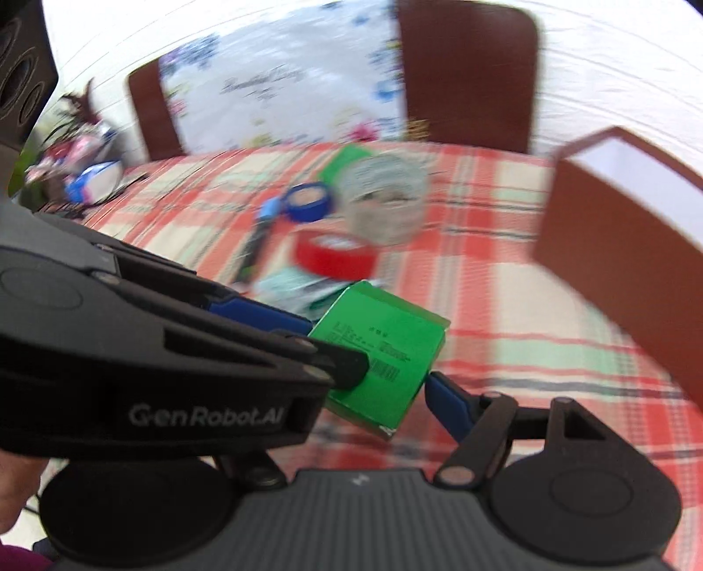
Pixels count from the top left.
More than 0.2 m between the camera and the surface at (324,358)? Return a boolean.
False

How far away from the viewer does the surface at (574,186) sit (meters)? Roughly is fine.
0.18 m.

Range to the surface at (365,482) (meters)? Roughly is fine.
0.06 m.

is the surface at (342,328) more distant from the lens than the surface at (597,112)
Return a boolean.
False

